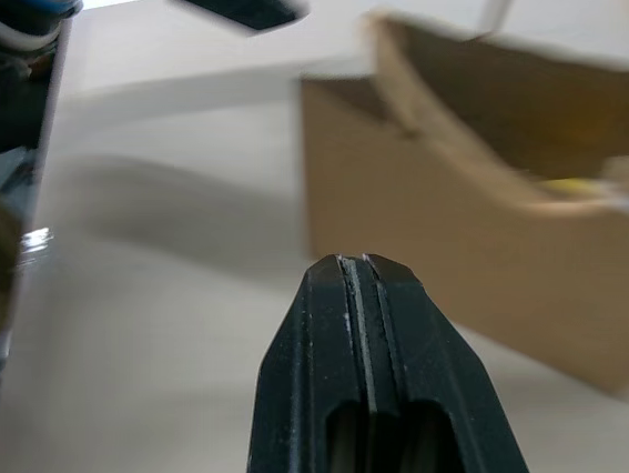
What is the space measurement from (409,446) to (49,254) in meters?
0.31

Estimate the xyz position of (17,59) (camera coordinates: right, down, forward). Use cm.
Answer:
(-20.2, -12.0, 28.9)

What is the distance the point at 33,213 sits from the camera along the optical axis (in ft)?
1.07

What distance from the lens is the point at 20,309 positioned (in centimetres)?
27.3

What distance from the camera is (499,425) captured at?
57 millimetres

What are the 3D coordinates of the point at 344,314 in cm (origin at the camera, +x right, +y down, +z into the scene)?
(0.5, 1.2, 6.7)

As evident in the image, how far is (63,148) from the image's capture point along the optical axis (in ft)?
1.21

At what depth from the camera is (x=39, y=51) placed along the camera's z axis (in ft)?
0.95

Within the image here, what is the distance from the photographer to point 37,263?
29.4cm

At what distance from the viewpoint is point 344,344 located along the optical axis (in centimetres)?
6.3

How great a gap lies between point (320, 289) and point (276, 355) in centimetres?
1.3

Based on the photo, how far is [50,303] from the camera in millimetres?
273

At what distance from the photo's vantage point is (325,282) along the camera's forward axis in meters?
0.07

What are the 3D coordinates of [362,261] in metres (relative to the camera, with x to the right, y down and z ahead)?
(0.009, 0.004, 0.079)

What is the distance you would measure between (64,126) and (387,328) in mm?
413
